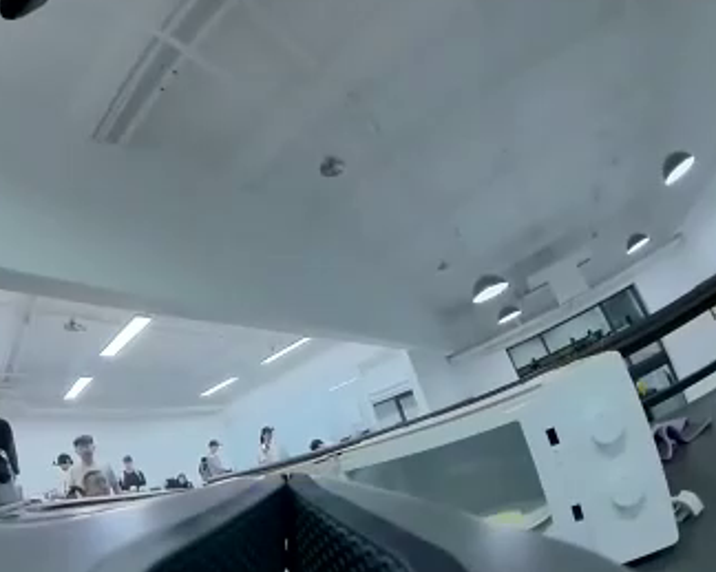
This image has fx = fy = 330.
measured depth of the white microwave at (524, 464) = 57.3 centimetres
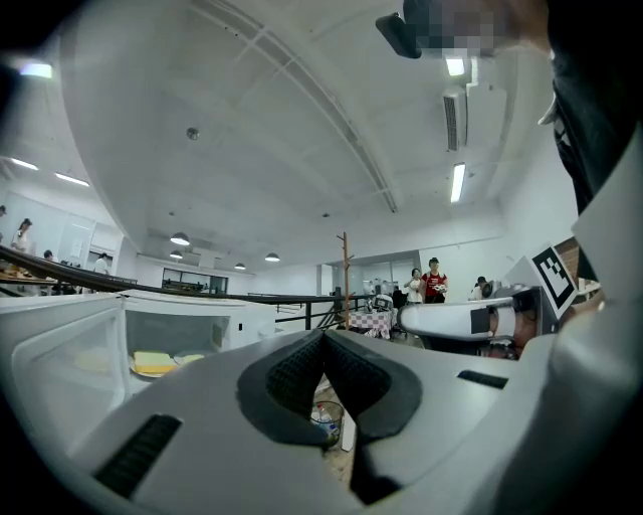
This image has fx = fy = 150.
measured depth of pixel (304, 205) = 433.5 centimetres
